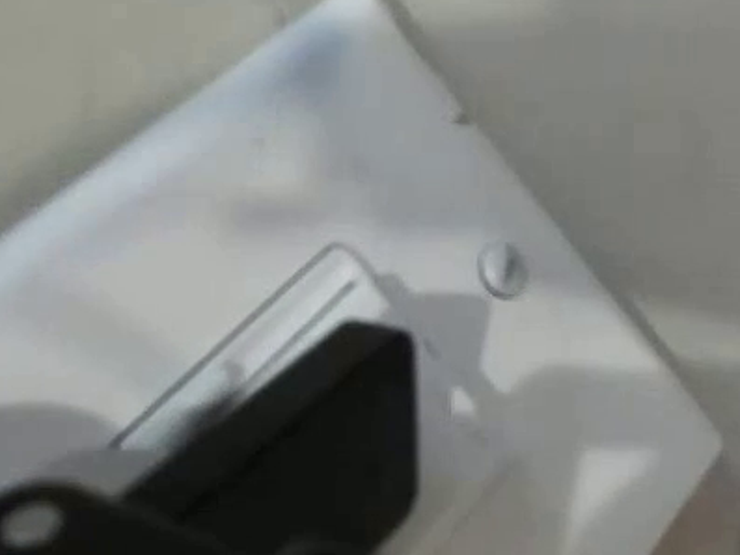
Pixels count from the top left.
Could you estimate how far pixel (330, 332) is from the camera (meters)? 0.143
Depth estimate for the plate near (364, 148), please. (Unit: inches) 6.5
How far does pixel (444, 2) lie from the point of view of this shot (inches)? 7.1
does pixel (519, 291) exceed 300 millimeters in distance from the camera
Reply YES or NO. NO
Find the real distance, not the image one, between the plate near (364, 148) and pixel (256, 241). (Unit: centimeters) 1.9
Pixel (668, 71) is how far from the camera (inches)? 7.9
